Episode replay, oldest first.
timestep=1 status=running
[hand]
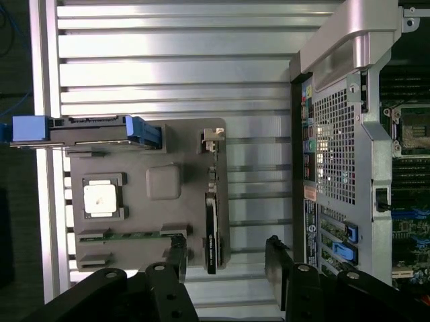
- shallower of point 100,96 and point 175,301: Point 175,301
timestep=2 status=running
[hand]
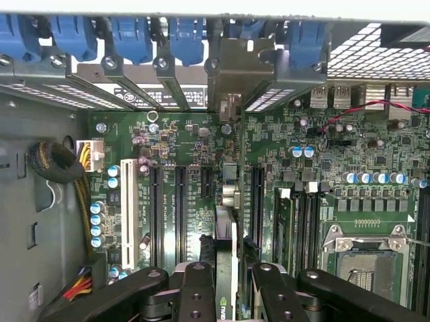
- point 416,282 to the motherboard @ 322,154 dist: 139 millimetres
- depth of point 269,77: 108 millimetres
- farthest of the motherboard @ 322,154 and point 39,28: The motherboard @ 322,154
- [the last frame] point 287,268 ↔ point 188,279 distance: 149 millimetres
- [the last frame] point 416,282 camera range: 226 millimetres
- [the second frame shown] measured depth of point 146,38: 90 millimetres
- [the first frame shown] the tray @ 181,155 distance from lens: 371 millimetres
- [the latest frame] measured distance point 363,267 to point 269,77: 198 millimetres
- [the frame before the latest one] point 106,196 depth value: 352 millimetres
